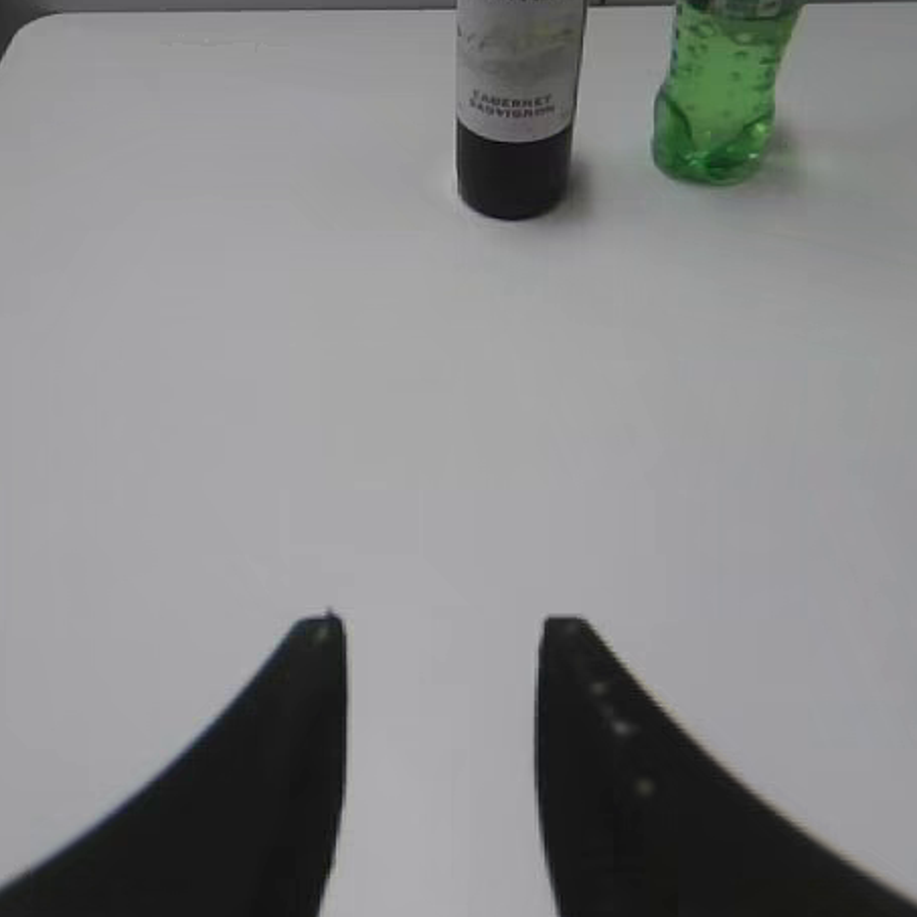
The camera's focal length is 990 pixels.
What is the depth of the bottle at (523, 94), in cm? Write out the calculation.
True size ≈ 6.1 cm
Endpoints: (458, 93), (576, 95)
Size in the image = √((576 - 458)² + (95 - 93)²) = 118 px
Depth = focal length · true size / size in the image = 990 · 6.1 / 118 = 51.2 cm
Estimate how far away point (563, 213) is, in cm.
56.4
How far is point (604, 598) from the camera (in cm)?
40.2
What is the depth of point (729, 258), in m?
0.53
